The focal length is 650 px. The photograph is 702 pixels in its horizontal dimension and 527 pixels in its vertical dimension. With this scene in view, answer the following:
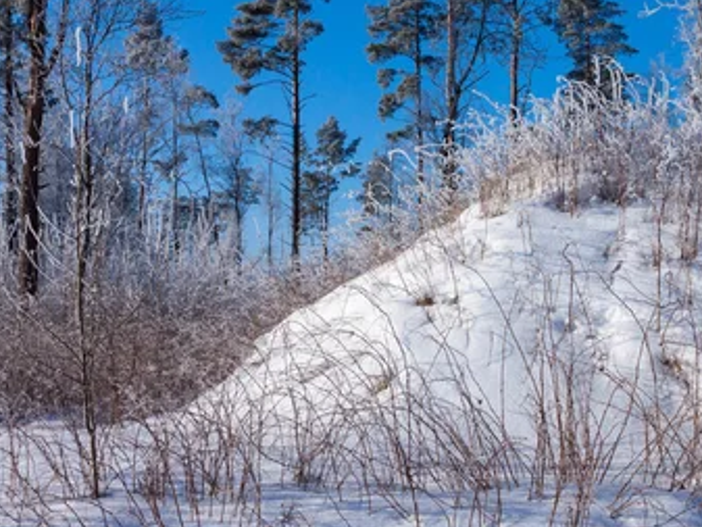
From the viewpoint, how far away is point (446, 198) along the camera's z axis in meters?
6.08

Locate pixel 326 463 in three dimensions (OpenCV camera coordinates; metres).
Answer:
(-0.09, 0.83, 2.79)

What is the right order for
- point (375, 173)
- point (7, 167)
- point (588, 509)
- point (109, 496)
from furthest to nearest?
1. point (375, 173)
2. point (7, 167)
3. point (109, 496)
4. point (588, 509)

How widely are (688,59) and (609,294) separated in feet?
29.8

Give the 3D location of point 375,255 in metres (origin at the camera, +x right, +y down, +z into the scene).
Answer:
(0.27, -0.09, 6.44)

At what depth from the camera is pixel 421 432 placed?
2.80m

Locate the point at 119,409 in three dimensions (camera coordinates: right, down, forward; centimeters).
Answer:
(-113, 73, 352)

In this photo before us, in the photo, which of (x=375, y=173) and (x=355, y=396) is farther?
(x=375, y=173)

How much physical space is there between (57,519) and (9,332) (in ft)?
13.8

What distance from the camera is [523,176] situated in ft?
16.8

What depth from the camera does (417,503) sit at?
2357 mm

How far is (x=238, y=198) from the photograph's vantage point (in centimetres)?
2922

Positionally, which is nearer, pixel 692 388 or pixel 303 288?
pixel 692 388

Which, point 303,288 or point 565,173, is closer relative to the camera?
point 565,173

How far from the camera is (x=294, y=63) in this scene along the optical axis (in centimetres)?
1842

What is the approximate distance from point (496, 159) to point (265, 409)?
10.3ft

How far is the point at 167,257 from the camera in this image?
36.5ft

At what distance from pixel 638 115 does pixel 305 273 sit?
14.2 feet

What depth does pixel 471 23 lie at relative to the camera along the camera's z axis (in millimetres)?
17562

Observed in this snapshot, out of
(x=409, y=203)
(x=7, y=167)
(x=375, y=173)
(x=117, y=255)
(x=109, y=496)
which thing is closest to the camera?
(x=109, y=496)

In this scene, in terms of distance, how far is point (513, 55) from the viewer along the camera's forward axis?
1718 centimetres

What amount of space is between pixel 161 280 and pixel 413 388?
729 centimetres

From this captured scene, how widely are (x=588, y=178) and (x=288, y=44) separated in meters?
15.2
